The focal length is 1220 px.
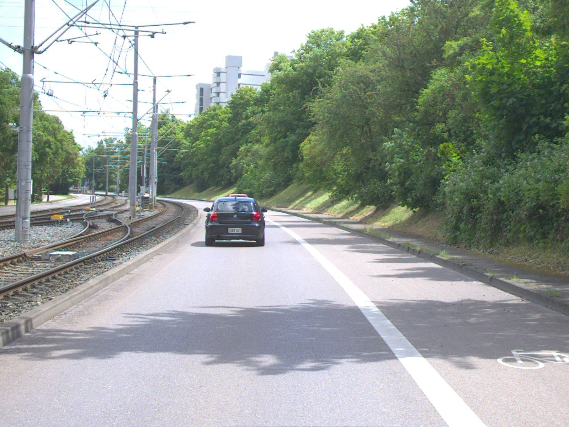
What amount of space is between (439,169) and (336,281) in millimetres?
18618

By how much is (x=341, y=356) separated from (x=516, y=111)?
18237 mm

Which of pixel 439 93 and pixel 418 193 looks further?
pixel 418 193

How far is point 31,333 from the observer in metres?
12.7

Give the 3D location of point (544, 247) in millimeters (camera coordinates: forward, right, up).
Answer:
(25142, 5383, -704)

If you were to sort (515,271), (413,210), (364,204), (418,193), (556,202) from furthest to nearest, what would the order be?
(364,204) → (413,210) → (418,193) → (556,202) → (515,271)

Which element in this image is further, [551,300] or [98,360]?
[551,300]

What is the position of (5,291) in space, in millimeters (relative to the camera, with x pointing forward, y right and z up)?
(18756, -4283, -1196)

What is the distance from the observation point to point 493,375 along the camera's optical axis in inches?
408

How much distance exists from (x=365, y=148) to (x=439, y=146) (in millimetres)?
17887

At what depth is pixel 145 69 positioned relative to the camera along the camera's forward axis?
68465mm

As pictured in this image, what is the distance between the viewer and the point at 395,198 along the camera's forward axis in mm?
56795

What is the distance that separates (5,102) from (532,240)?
2204 inches

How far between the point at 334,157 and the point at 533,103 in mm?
39372

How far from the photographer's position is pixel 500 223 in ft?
92.3

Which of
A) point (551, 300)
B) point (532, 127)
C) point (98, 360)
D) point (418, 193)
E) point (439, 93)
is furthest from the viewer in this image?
point (418, 193)

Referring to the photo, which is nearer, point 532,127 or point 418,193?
point 532,127

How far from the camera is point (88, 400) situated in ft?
29.5

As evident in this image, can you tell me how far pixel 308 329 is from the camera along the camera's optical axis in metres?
13.9

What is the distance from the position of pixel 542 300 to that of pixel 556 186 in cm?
704

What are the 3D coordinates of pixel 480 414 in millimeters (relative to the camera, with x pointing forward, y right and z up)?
(8634, 1393, -1418)

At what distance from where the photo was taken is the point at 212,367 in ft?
35.4

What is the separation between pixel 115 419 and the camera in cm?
825
